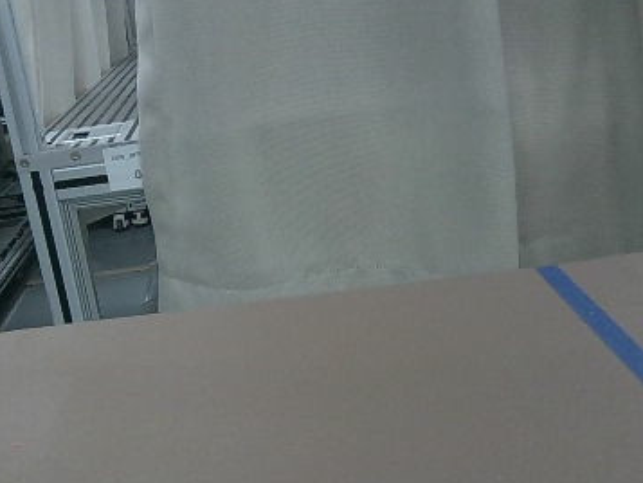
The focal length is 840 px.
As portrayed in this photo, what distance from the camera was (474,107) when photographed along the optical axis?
35.28 inches

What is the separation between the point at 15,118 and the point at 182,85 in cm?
21.0

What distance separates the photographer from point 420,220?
965 millimetres

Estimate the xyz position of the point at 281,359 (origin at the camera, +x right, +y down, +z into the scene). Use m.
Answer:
(-0.016, 0.048, 0.337)

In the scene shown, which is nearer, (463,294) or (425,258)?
(463,294)

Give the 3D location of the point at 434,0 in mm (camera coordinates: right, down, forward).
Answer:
(115, -245, 874)

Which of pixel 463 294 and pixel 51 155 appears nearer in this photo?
pixel 463 294

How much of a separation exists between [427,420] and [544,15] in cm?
73.4

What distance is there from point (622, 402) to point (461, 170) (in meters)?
0.656

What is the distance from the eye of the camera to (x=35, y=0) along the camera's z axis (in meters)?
1.086

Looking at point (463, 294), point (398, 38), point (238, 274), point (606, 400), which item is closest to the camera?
point (606, 400)

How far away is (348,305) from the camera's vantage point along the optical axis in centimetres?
37.9

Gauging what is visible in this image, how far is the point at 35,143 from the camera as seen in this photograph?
0.960m

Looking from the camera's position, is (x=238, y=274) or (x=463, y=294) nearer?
(x=463, y=294)

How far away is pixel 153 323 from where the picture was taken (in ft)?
1.255

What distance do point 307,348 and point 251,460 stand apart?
79mm

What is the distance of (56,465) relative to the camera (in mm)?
279

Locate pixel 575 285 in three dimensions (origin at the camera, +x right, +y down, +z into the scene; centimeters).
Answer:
(11.0, 1.9, 37.5)

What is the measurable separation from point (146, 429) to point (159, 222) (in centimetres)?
69.0

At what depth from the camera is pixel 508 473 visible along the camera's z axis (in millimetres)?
254

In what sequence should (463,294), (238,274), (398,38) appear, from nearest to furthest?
(463,294) < (398,38) < (238,274)

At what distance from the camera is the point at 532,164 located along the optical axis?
0.972 meters

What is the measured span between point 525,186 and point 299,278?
0.909 feet
